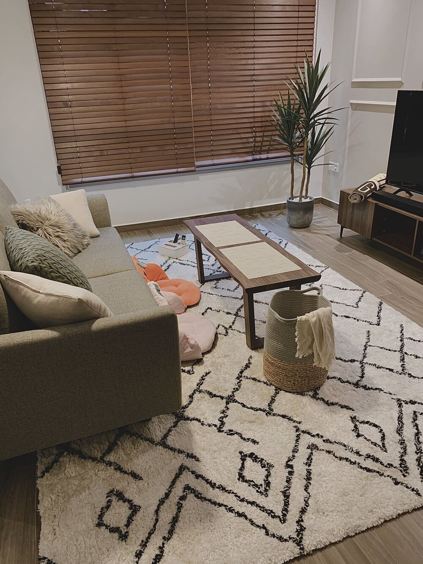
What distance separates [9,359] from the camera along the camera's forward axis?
1339 millimetres

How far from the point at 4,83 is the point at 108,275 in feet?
7.49

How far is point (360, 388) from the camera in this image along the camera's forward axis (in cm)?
198

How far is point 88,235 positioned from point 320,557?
2254 mm

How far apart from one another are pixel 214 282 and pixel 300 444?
1605mm

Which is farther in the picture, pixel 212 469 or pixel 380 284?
pixel 380 284

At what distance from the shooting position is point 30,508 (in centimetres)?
151

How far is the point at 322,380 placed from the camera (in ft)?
6.50

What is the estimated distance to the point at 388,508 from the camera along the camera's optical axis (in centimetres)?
143

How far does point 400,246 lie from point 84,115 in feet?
9.53

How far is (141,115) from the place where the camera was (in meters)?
3.97

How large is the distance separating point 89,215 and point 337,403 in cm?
205

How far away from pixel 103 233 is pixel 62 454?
1681 millimetres

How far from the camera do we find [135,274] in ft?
7.75

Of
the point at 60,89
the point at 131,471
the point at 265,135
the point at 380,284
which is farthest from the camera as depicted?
the point at 265,135

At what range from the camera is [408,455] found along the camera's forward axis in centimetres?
163

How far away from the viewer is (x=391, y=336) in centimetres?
237

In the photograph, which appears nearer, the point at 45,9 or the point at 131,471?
the point at 131,471

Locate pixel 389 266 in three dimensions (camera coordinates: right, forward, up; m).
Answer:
(1.35, 3.24, 0.12)

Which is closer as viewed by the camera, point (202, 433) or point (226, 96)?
point (202, 433)

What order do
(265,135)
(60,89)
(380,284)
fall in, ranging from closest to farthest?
(380,284)
(60,89)
(265,135)

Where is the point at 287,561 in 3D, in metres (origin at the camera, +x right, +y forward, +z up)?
(0.23, 1.29, -0.85)

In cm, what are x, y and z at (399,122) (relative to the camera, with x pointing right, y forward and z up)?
(141, 319, 120)
